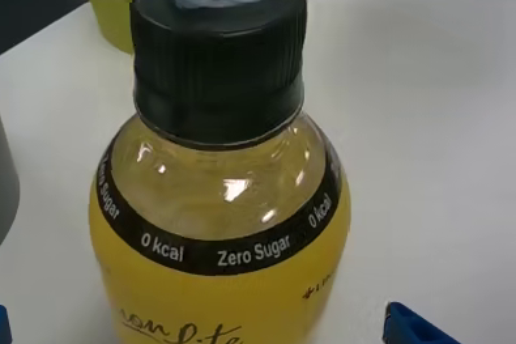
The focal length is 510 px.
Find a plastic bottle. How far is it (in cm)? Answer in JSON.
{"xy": [217, 234], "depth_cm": 9.8}
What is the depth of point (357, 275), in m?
0.28
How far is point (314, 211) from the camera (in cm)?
10.4
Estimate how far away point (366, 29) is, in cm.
44.4
